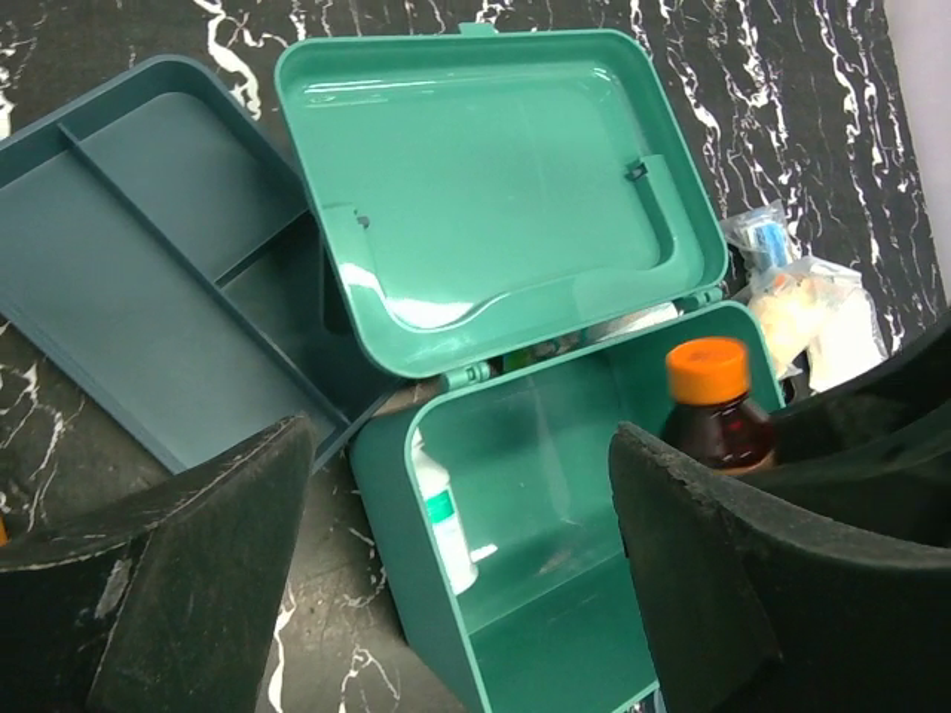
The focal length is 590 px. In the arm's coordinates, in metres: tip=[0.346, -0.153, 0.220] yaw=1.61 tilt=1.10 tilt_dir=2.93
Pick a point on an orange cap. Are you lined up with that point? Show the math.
Orange cap: at (708, 372)
Going straight down, the gripper lands at: (307, 450)
Error right in the picture ≈ 0.109 m
Error up in the picture ≈ 0.026 m
Picture right, in the arm's axes = (cos(yaw), sin(yaw)) = (cos(1.61), sin(1.61)) = (-0.039, 0.999)
Picture up, in the arm's axes = (-sin(yaw), cos(yaw)) = (-0.999, -0.039)
Move = error right × picture right + error up × picture up = 0.109 × (-0.039, 0.999) + 0.026 × (-0.999, -0.039) = (-0.030, 0.108) m
New position = tip + move = (0.346, -0.153) + (-0.030, 0.108) = (0.316, -0.045) m
Length of the move = √((-0.030)² + 0.108²) = 0.112 m
Lined up (within 0.02 m)? 0.112 ≥ 0.02, so no
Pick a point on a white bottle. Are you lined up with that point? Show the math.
White bottle: at (431, 474)
Going straight down, the gripper lands at: (307, 450)
Error right in the picture ≈ 0.059 m
Error up in the picture ≈ -0.013 m
Picture right, in the arm's axes = (cos(yaw), sin(yaw)) = (cos(1.61), sin(1.61)) = (-0.039, 0.999)
Picture up, in the arm's axes = (-sin(yaw), cos(yaw)) = (-0.999, -0.039)
Move = error right × picture right + error up × picture up = 0.059 × (-0.039, 0.999) + (-0.013) × (-0.999, -0.039) = (0.011, 0.059) m
New position = tip + move = (0.346, -0.153) + (0.011, 0.059) = (0.357, -0.094) m
Length of the move = √(0.011² + 0.059²) = 0.060 m
Lined up (within 0.02 m)? 0.060 ≥ 0.02, so no
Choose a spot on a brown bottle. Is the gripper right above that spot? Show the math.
Brown bottle: at (718, 427)
Going straight down, the gripper lands at: (307, 450)
Error right in the picture ≈ 0.119 m
Error up in the picture ≈ 0.006 m
Picture right, in the arm's axes = (cos(yaw), sin(yaw)) = (cos(1.61), sin(1.61)) = (-0.039, 0.999)
Picture up, in the arm's axes = (-sin(yaw), cos(yaw)) = (-0.999, -0.039)
Move = error right × picture right + error up × picture up = 0.119 × (-0.039, 0.999) + 0.006 × (-0.999, -0.039) = (-0.011, 0.119) m
New position = tip + move = (0.346, -0.153) + (-0.011, 0.119) = (0.335, -0.034) m
Length of the move = √((-0.011)² + 0.119²) = 0.120 m
Lined up (within 0.02 m)? 0.120 ≥ 0.02, so no
